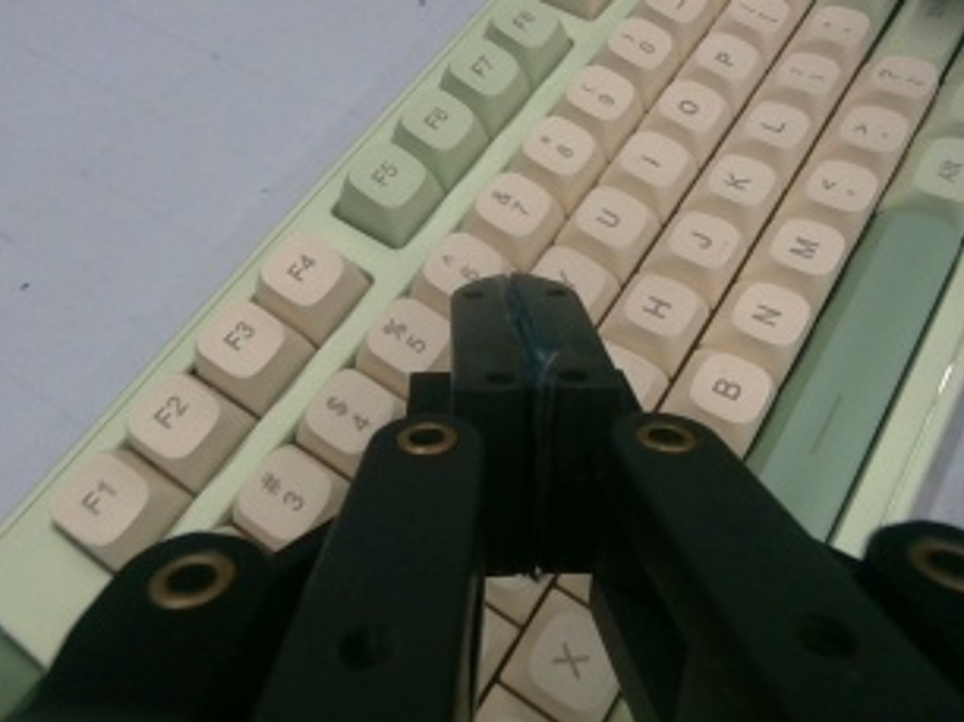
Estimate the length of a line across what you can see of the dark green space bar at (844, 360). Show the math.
Real size ≈ 1.7 cm
Opposite edges: (812, 344), (896, 386)
Apparent size = sqrt((896 - 812)^2 + (386 - 344)^2) = 94 px
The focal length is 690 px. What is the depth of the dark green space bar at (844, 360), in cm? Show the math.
Distance from the camera = focal length * real size / apparent size = 690 * 1.7 / 94 = 12.5 cm
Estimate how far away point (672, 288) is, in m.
0.138
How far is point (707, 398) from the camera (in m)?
0.128
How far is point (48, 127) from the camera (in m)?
0.223
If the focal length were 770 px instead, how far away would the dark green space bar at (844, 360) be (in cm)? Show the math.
Distance from the camera = focal length * real size / apparent size = 770 * 1.7 / 94 = 13.9 cm
